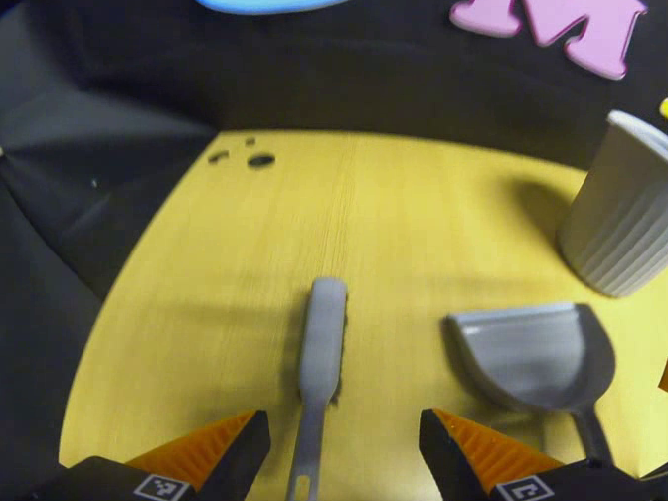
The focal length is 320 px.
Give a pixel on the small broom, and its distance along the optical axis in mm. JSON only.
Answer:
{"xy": [318, 379], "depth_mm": 247}

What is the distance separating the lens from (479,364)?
0.28 meters

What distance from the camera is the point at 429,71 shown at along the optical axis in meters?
0.44

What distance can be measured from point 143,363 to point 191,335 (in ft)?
0.25

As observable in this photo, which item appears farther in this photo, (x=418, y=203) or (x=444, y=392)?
(x=418, y=203)

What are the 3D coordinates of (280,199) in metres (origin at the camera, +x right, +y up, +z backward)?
(-0.086, 0.095, -0.506)

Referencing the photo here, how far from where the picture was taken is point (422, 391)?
0.28 metres

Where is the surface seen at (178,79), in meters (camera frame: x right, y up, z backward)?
(-0.294, 0.373, -0.465)

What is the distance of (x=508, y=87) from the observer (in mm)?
426

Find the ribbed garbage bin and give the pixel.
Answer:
(641, 210)

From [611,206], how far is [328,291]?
1.244 ft

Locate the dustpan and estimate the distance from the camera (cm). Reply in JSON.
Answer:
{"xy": [537, 354], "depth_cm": 29.2}

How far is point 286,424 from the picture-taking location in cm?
26.5

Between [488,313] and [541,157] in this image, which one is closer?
[488,313]

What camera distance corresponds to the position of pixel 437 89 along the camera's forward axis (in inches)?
18.75

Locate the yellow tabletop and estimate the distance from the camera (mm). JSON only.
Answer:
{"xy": [229, 250], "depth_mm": 432}

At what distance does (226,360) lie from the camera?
31.7 cm

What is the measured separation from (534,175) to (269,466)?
2.380ft

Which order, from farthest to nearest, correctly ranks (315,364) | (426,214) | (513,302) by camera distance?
(426,214)
(513,302)
(315,364)

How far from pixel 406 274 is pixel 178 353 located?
0.981ft

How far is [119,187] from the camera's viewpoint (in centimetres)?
56.1
